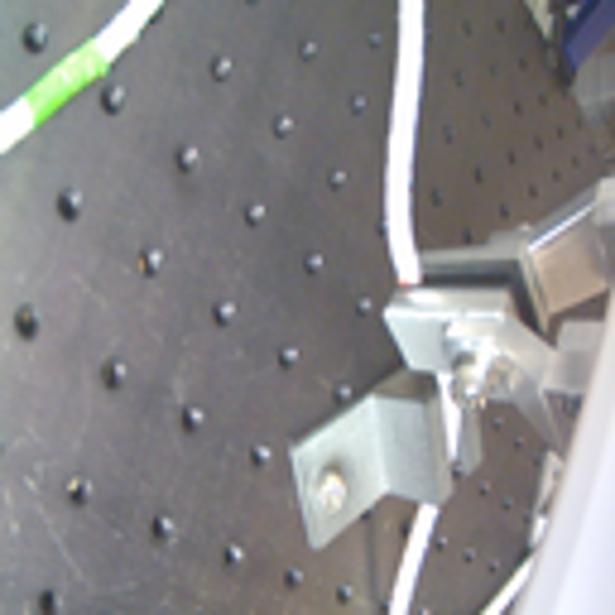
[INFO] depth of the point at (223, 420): 5.4 in
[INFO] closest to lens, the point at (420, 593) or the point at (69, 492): The point at (69, 492)
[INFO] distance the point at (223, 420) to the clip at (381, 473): 2.4 in
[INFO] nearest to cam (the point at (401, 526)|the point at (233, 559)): The point at (233, 559)
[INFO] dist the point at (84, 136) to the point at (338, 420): 3.8 in
